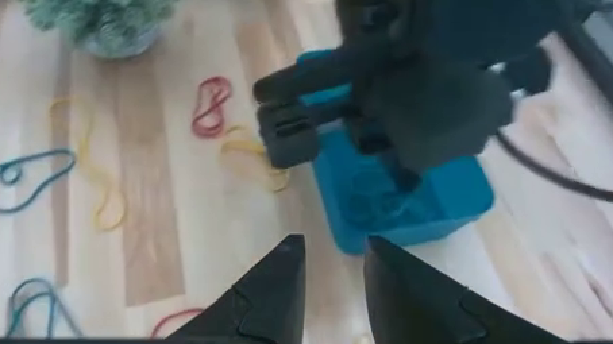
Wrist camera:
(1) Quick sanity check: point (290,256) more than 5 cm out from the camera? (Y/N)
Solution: Y
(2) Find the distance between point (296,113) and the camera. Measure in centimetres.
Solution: 27.6 cm
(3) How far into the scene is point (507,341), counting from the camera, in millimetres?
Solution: 59 mm
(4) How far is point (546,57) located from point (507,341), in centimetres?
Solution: 26.0 cm
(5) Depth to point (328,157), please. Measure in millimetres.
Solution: 426 mm
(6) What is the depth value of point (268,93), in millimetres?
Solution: 290 mm
